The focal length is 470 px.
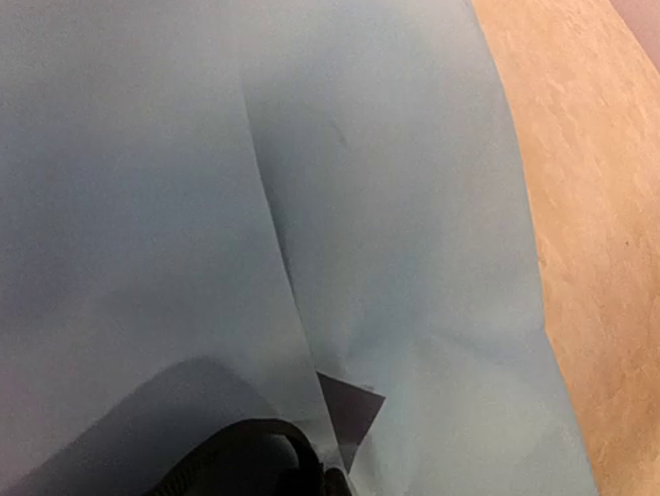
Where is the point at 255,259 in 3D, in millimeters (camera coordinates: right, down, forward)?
(-17, 3, 108)

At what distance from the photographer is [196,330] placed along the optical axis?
0.096 m

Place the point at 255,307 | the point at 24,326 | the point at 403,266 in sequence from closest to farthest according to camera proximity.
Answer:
the point at 24,326
the point at 255,307
the point at 403,266

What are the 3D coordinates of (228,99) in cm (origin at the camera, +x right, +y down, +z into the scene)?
(-2.7, -4.0, 12.2)

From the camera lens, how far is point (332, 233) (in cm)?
12.1

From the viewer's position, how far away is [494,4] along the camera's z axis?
22.0 cm

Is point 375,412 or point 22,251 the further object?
point 375,412

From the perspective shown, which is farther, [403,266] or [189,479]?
[403,266]

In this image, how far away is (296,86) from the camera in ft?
0.442

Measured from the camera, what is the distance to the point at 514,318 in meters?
0.141

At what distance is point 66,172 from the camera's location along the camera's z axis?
9.3 centimetres

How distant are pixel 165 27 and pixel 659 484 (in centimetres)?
26.1

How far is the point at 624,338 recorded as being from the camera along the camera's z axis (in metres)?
0.173

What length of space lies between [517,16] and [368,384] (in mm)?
219

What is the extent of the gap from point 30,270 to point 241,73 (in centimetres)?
8.0

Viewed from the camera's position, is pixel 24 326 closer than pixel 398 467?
Yes

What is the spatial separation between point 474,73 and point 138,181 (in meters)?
0.142

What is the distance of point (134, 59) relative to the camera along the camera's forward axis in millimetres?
112

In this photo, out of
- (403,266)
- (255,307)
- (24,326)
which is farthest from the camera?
(403,266)

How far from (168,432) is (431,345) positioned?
0.227 ft

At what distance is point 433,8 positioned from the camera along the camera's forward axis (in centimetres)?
18.3

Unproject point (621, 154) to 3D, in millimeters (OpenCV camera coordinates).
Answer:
(163, -52, 226)

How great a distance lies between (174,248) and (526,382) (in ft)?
0.362
